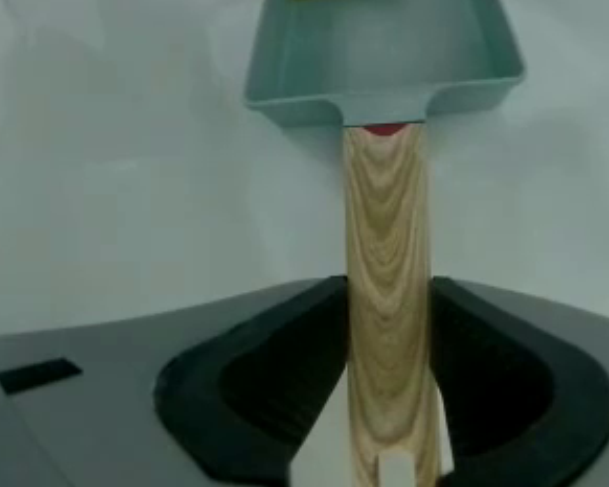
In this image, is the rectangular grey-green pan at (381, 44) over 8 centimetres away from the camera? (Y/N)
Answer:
Y
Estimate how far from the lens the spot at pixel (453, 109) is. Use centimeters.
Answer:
roughly 15.3 centimetres
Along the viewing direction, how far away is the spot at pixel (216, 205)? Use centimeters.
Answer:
roughly 20.6 centimetres
